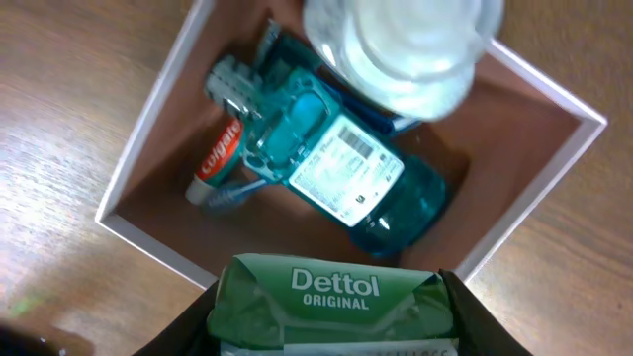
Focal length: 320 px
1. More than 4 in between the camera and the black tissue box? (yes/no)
I can't see the black tissue box here.
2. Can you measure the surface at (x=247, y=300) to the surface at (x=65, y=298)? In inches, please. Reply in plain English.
The distance separating the surface at (x=247, y=300) and the surface at (x=65, y=298) is roughly 13.5 in.
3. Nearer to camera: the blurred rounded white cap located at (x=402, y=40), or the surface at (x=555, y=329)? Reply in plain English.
The blurred rounded white cap located at (x=402, y=40) and the surface at (x=555, y=329) differ in depth, and the closer of them is the blurred rounded white cap located at (x=402, y=40).
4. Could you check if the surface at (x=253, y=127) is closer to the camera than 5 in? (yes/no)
No.
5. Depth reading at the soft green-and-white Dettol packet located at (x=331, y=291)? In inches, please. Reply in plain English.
From where the picture was taken, the soft green-and-white Dettol packet located at (x=331, y=291) is about 2.9 in away.
